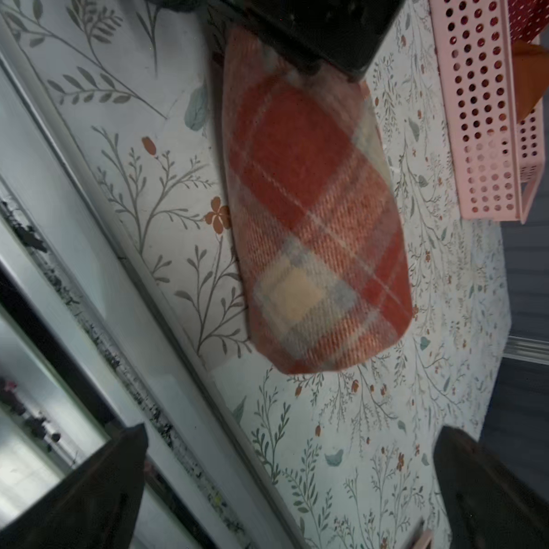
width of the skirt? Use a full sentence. To fit around the skirt, the fingers should spread 8.4 centimetres.
